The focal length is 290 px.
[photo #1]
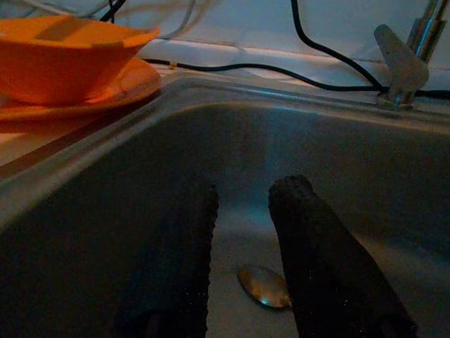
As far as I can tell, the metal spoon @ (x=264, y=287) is 12.0 inches from the camera.
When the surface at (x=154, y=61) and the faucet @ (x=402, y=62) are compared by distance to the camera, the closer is the faucet @ (x=402, y=62).
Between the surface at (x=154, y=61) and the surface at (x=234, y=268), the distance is 12.7 inches.
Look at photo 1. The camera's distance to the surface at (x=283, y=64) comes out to 14.9 inches.
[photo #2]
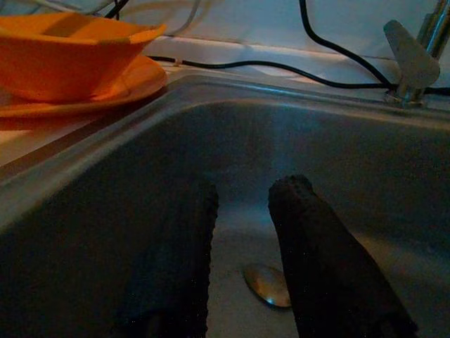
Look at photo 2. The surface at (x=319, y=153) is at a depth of 12.5 inches.
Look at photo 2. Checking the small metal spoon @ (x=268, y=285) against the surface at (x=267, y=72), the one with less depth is the small metal spoon @ (x=268, y=285).
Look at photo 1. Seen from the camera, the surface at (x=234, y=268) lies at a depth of 12.7 inches.
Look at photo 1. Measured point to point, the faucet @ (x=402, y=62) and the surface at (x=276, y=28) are 6.6 inches apart.
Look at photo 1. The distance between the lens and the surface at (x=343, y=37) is 13.6 inches.
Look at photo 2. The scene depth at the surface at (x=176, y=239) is 2.6 inches.
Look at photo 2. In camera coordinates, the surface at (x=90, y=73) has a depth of 9.2 inches.
